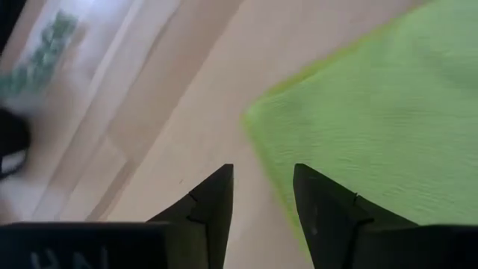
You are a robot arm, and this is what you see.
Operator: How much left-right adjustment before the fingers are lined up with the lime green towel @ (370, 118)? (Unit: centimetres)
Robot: 6.1 cm right, more or less.
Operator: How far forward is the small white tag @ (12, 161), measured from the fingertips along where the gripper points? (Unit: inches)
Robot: 4.2 in in the pointing direction.
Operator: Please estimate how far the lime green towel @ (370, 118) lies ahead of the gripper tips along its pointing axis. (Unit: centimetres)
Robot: 3.2 cm forward.
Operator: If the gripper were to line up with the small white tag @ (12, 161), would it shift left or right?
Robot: For the small white tag @ (12, 161), it's left.
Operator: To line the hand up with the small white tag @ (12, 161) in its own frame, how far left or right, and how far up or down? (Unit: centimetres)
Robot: Go 22.6 cm left and 4.3 cm down.
